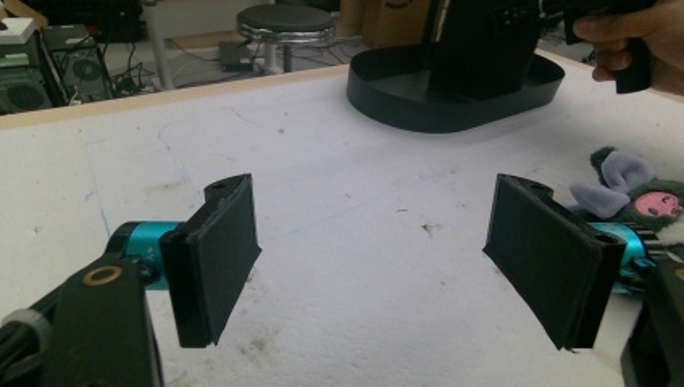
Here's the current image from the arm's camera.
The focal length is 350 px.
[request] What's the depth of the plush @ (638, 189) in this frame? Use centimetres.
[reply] The plush @ (638, 189) has a depth from the camera of 20.0 centimetres.
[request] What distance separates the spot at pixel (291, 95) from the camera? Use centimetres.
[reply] From the lens, the spot at pixel (291, 95) is about 36.9 centimetres away.
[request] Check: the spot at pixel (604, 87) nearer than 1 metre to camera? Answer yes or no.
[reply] Yes.
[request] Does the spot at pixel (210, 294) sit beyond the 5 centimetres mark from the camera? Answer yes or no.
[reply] Yes.
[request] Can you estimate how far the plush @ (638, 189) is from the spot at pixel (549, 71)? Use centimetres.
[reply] The vector from the spot at pixel (549, 71) to the plush @ (638, 189) has a length of 31.1 centimetres.
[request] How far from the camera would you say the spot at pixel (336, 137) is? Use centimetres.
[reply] The estimated depth of the spot at pixel (336, 137) from the camera is 31.0 centimetres.
